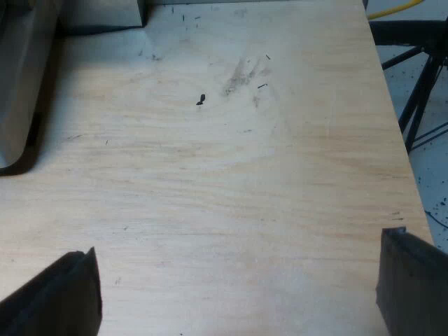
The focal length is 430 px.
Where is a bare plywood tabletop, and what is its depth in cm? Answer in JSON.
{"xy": [231, 182], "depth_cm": 32.4}
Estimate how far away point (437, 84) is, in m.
1.444
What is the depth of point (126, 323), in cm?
26.8
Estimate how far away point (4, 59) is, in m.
0.325
